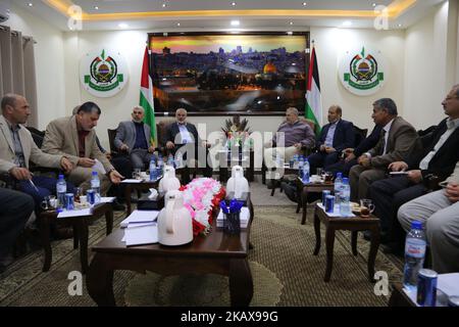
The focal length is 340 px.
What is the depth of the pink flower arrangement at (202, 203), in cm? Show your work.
Edge pixels: (193, 178), (209, 229)
Actual size ≈ 27.7 cm
Size in pixels = √((209 − 193)² + (229 − 178)²) = 53 px
Depth = focal length × actual size ÷ size in pixels = 340 × 27.7 ÷ 53 = 177.7 cm
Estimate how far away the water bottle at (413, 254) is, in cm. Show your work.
Edge pixels: (417, 220), (412, 288)
Actual size ≈ 24.1 cm
Size in pixels = √((417 − 412)² + (288 − 220)²) = 68 px
Depth = focal length × actual size ÷ size in pixels = 340 × 24.1 ÷ 68 = 120.5 cm
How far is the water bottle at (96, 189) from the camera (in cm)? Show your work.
Edge pixels: (94, 170), (96, 203)
Actual size ≈ 24.9 cm
Size in pixels = √((96 − 94)² + (203 − 170)²) = 33 px
Depth = focal length × actual size ÷ size in pixels = 340 × 24.9 ÷ 33 = 256.5 cm
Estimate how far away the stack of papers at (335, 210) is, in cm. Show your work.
Edge pixels: (315, 206), (352, 209)
Actual size ≈ 23.7 cm
Size in pixels = √((352 − 315)² + (209 − 206)²) = 37 px
Depth = focal length × actual size ÷ size in pixels = 340 × 23.7 ÷ 37 = 217.8 cm
